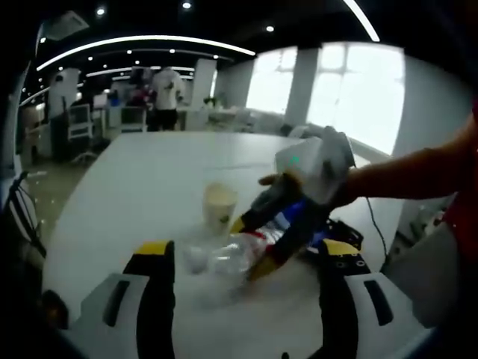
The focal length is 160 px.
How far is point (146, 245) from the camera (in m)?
0.080
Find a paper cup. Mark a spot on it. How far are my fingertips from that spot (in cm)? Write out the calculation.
Where the fingertips would meet: pixel (242, 236), depth ~ 12.4 cm
Paper cup: pixel (219, 201), depth ~ 27.1 cm
Ahead = object depth - fingertip depth = 27.1 - 12.4 = 14.7 cm
Right of the fingertips ~ -4.2 cm
Down from the fingertips ~ -0.5 cm
Straight-line distance = sqrt(ahead**2 + right**2 + down**2) = sqrt(14.7**2 + (-4.2)**2 + (-0.5)**2) = 15.3 cm
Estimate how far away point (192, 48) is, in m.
3.630
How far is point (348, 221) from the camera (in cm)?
38.3
